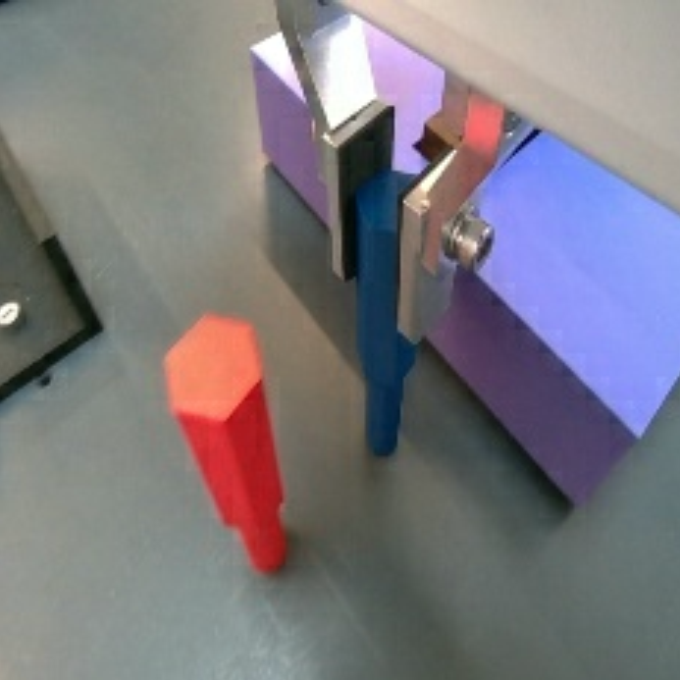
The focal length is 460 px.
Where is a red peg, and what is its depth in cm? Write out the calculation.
Pixel: (228, 440)
Edges: (191, 452), (272, 438)
Apparent span = √((272 − 191)² + (452 − 438)²) = 82 px
Physical span ≈ 2.0 cm
Depth = focal length × physical span ÷ apparent span = 460 × 2.0 ÷ 82 = 11.2 cm
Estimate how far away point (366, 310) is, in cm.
15.9
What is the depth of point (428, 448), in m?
0.210
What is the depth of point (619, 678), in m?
0.174
